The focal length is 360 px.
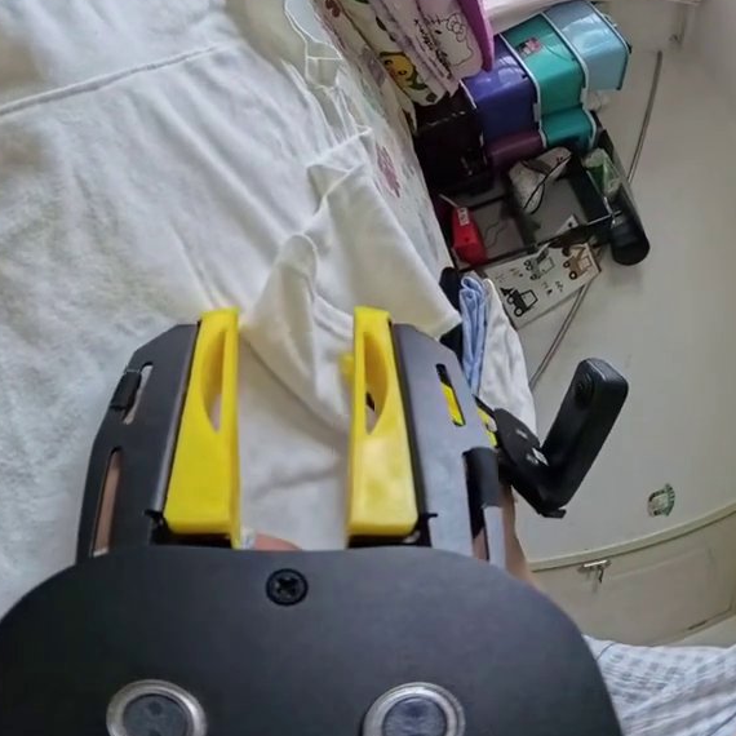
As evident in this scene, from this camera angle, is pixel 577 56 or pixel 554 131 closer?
pixel 577 56

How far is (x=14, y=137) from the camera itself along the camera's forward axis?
82 millimetres

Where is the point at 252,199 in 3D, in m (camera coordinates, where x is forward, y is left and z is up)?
(0.261, 0.091, 0.134)

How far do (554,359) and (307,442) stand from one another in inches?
115.60

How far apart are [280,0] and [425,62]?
1.412 m

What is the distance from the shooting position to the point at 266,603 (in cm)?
4.9

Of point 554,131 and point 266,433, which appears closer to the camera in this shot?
point 266,433

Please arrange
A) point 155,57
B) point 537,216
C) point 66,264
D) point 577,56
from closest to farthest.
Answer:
point 66,264, point 155,57, point 577,56, point 537,216

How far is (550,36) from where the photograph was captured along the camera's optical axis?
158.8 centimetres

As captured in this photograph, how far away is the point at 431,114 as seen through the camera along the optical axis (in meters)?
1.844

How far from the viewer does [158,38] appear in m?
0.170

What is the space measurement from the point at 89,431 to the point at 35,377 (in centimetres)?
3.4

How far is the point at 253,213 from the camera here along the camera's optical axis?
26.0cm

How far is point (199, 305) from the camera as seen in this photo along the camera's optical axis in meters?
0.199

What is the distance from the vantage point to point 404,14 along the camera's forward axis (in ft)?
3.292

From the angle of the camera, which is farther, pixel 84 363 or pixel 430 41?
pixel 430 41

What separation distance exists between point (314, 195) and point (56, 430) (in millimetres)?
348

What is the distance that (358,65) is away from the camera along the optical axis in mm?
983

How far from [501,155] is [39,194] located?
283.9 centimetres

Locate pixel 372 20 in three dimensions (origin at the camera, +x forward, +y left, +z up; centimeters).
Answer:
(101.3, -9.2, 134.1)

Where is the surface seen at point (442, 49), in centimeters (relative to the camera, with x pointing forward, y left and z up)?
(121.9, -41.0, 137.3)

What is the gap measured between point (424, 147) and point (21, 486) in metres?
2.484

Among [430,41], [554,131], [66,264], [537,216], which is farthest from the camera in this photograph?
[537,216]
